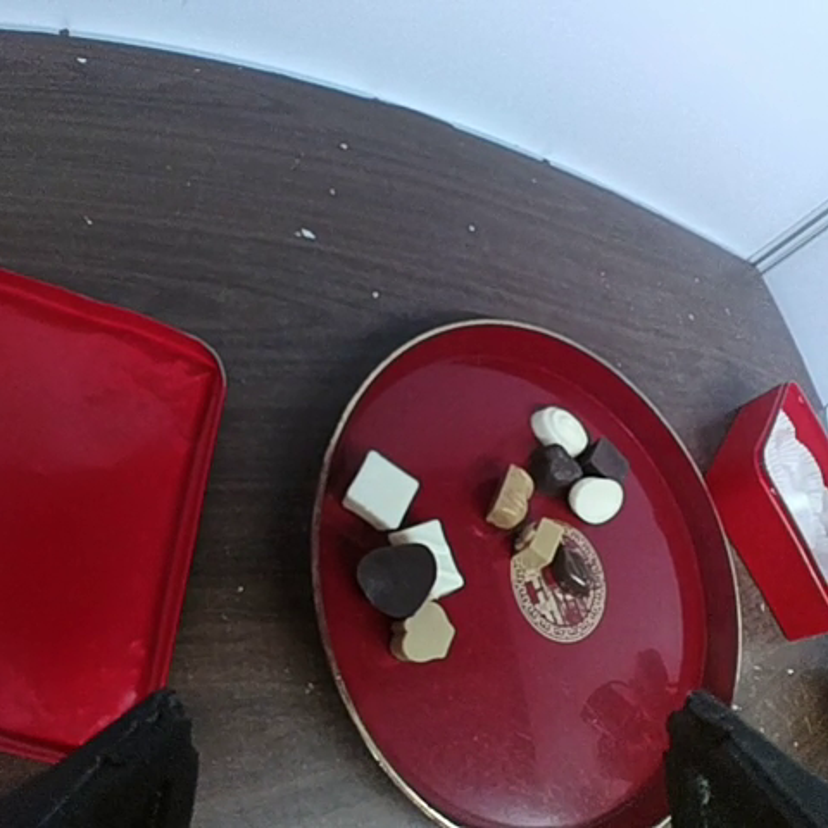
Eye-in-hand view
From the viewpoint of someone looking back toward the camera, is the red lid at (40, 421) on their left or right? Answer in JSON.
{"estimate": "right"}
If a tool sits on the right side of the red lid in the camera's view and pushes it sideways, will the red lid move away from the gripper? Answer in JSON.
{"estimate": "yes"}
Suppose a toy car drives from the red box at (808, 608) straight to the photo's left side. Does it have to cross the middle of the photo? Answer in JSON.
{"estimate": "yes"}
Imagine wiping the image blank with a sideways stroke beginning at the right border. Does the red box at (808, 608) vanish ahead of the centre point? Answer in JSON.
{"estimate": "yes"}
